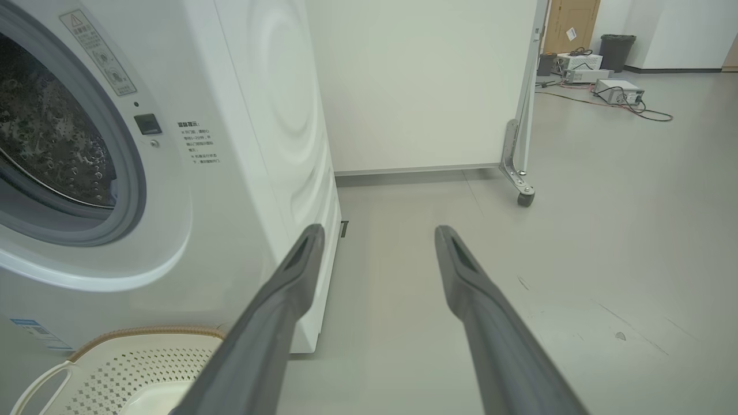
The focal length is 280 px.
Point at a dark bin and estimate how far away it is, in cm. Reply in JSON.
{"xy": [615, 45], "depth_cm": 234.3}
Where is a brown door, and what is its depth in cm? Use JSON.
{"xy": [571, 18], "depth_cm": 234.6}
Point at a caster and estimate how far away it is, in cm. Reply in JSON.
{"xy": [523, 199], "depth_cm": 88.6}
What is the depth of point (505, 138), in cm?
94.7
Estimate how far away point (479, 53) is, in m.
0.799
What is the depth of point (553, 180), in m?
1.013
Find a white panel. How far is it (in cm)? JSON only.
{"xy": [426, 80], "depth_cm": 84.4}
